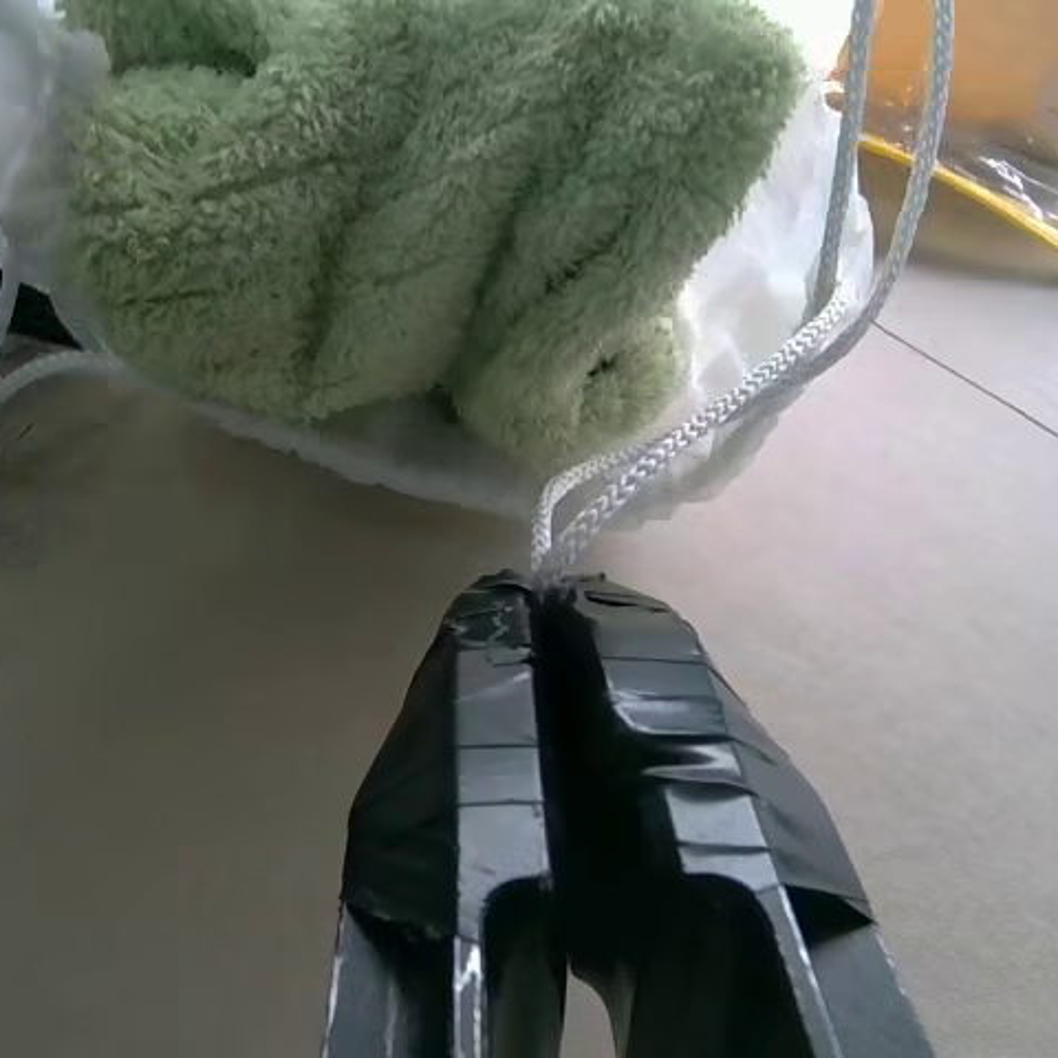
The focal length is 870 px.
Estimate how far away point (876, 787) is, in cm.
16.0
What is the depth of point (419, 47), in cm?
9.8
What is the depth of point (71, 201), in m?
0.102
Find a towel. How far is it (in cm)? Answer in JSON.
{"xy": [344, 203], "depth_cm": 10.6}
